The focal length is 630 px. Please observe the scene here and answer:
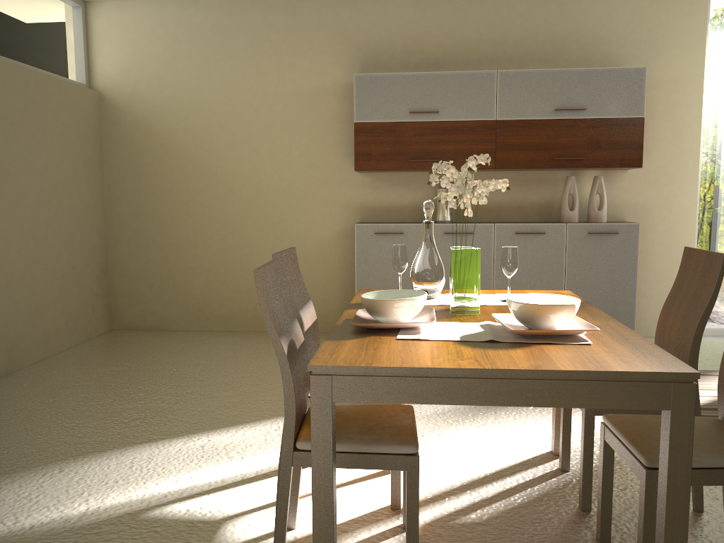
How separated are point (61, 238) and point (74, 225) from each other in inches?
8.8

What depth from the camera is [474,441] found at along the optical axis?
318cm

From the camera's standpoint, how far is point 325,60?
18.0 feet

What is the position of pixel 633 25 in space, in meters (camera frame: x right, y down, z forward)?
(2.25, -2.05, 5.21)

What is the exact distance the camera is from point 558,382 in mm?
1619

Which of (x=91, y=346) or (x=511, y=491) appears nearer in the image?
(x=511, y=491)

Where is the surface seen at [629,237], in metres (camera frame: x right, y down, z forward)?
(2.17, -0.27, 5.08)

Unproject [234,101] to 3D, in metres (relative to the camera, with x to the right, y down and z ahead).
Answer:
(-1.14, -1.52, 5.59)

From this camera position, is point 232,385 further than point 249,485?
Yes

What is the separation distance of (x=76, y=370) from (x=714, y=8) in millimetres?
5847

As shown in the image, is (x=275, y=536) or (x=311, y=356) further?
(x=311, y=356)

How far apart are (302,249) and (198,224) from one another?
99 cm

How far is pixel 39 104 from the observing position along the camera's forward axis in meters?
4.79

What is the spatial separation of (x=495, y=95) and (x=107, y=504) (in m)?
4.04

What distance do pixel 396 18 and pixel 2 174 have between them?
333 cm

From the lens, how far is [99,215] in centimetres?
569

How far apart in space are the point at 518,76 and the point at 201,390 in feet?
11.2

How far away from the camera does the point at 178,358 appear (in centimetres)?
487

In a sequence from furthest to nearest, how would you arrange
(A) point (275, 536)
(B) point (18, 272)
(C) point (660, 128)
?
(C) point (660, 128) > (B) point (18, 272) > (A) point (275, 536)

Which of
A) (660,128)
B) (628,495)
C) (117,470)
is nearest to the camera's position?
(628,495)

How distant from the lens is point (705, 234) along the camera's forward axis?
546 cm

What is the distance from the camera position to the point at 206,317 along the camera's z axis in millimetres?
5853

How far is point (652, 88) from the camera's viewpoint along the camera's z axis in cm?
525
